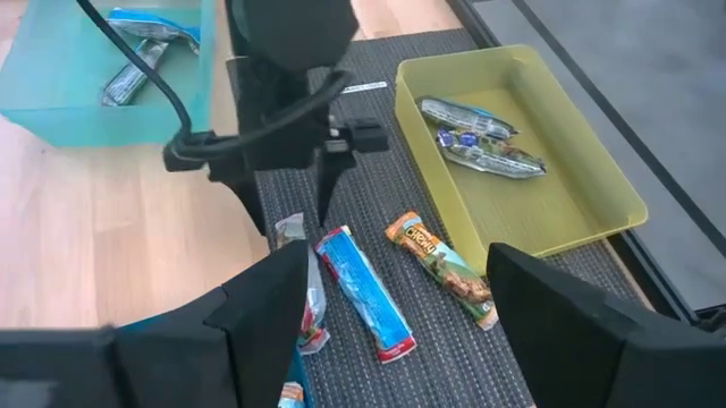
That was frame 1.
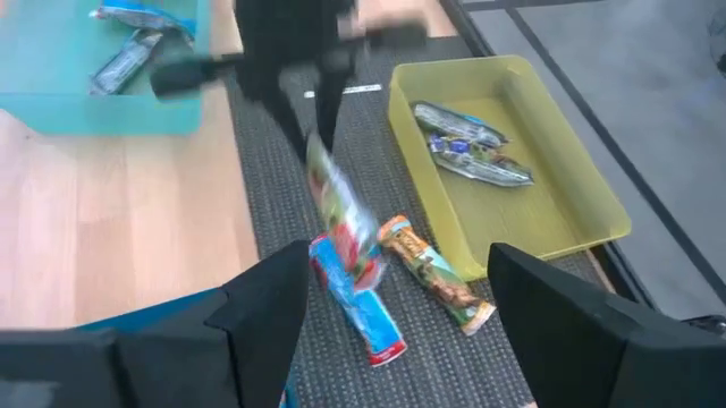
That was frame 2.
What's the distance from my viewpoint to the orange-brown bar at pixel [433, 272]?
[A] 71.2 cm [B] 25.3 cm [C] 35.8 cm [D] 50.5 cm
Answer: [C]
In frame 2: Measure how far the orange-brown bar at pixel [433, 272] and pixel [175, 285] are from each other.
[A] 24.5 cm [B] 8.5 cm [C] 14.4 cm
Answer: [A]
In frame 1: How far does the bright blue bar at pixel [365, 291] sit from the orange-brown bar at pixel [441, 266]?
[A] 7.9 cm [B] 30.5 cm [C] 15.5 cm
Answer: [A]
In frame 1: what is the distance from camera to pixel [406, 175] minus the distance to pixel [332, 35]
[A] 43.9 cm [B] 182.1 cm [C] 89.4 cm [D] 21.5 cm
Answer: [D]
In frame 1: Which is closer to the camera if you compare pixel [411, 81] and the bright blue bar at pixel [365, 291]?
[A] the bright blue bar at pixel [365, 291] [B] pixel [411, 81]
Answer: [A]
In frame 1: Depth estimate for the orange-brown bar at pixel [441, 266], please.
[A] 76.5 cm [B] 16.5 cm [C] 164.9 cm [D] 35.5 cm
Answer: [D]
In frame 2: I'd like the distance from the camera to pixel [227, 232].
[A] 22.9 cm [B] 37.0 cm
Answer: [B]
